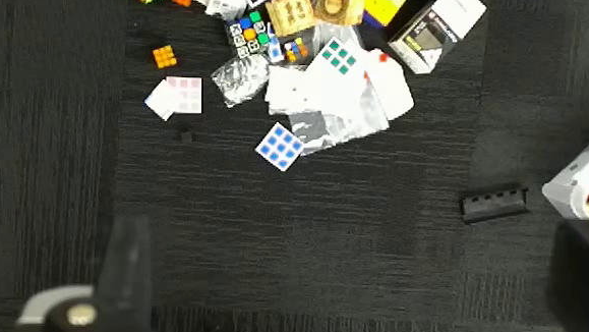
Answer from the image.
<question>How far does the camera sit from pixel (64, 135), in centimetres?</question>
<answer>It's about 121.5 centimetres away.</answer>
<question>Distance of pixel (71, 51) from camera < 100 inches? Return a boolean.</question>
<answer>True</answer>
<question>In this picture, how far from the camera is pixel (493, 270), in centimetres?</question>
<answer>138.2 centimetres or so.</answer>
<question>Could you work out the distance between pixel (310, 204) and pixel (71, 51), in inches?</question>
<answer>roughly 19.0 inches</answer>
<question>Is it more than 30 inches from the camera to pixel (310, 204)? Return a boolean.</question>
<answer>True</answer>
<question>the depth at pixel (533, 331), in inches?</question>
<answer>55.2 inches.</answer>
